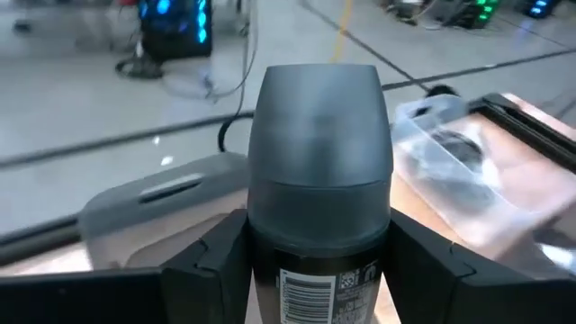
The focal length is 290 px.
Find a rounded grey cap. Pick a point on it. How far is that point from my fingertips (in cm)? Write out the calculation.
Where the fingertips would meet: pixel (317, 216), depth ≈ 11.0 cm
Rounded grey cap: pixel (315, 171), depth ≈ 7.6 cm
Ahead = object depth - fingertip depth = 7.6 - 11.0 = -3.4 cm
Right of the fingertips ≈ -0.4 cm
Down from the fingertips ≈ -1.8 cm
Straight-line distance = sqrt(ahead^2 + right^2 + down^2) = sqrt((-3.4)^2 + (-0.4)^2 + (-1.8)^2) = 3.9 cm
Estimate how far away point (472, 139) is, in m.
0.401
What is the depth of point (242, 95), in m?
2.059
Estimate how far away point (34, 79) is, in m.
1.857
